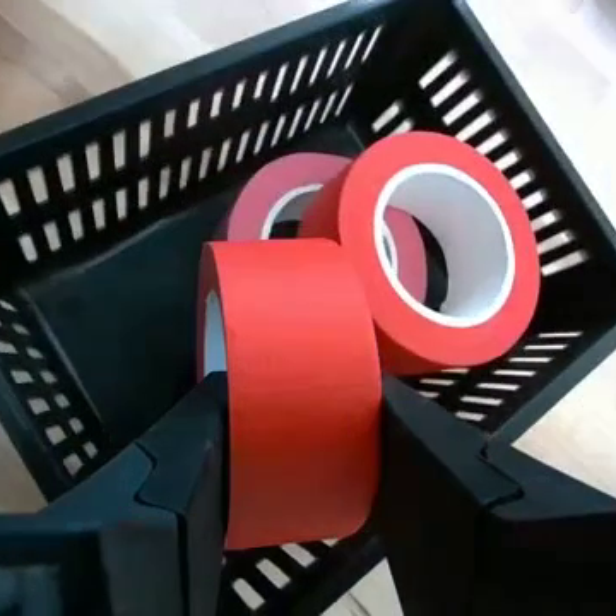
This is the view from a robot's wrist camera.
Prompt: Edge to edge, how wide is the red tape roll located at (283,313) (inches)? Answer in a sentence.
Response: It measures about 0.9 inches.

Prompt: What is the longest measurement of the red tape roll located at (283,313) (inches)? Tell me briefly.
Response: 2.1 inches.

